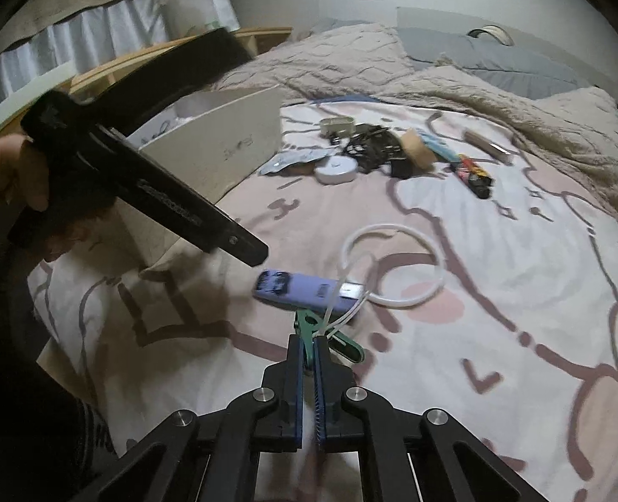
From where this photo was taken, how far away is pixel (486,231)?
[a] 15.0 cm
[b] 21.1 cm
b
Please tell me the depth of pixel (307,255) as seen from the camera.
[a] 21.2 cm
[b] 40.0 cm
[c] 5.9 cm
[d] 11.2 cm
a
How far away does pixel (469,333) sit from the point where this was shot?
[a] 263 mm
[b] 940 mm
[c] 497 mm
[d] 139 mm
d
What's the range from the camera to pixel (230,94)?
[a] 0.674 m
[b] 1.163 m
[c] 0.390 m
c
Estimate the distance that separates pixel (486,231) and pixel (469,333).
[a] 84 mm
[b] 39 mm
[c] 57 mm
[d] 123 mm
d
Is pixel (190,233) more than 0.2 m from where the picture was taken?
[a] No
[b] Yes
a
